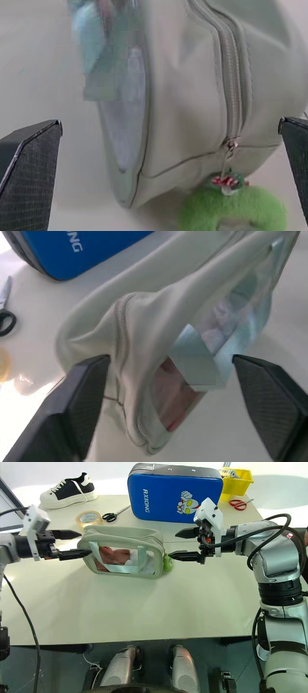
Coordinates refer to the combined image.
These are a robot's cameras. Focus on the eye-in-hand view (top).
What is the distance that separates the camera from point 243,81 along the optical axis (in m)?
0.153

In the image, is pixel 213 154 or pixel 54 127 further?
pixel 213 154

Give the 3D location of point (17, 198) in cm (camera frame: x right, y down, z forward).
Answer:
(-2.7, 1.6, 6.7)

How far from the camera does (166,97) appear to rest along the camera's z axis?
0.478 feet

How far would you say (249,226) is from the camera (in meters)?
0.201

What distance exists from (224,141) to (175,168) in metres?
0.027

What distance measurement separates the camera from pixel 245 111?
155 millimetres

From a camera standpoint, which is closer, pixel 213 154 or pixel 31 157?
pixel 31 157

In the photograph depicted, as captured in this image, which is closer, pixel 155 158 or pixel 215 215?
pixel 155 158

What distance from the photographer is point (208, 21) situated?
0.513 feet

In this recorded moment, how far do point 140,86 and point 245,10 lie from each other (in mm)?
62

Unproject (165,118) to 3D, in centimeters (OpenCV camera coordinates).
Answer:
(0.5, 0.1, 14.9)

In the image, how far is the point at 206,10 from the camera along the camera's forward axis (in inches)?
6.40

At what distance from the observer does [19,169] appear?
69 mm

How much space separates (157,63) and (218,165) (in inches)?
2.55

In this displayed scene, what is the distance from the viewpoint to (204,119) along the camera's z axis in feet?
0.496

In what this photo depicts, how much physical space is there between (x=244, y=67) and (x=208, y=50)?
0.017 meters
